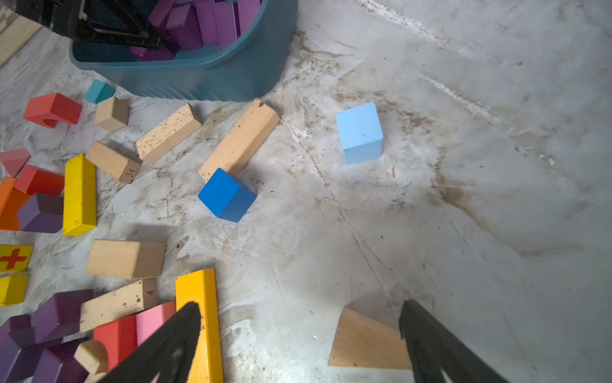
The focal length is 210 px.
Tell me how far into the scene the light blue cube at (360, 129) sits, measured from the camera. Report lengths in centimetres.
That's 15.4 cm.
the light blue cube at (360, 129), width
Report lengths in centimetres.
I'd say 2.9 cm.
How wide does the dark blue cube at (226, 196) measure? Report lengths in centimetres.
The dark blue cube at (226, 196): about 4.0 cm.
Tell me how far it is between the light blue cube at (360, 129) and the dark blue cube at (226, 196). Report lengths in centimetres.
Just about 11.3 cm.
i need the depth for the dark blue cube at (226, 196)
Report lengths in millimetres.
The dark blue cube at (226, 196) sits about 172 mm away.
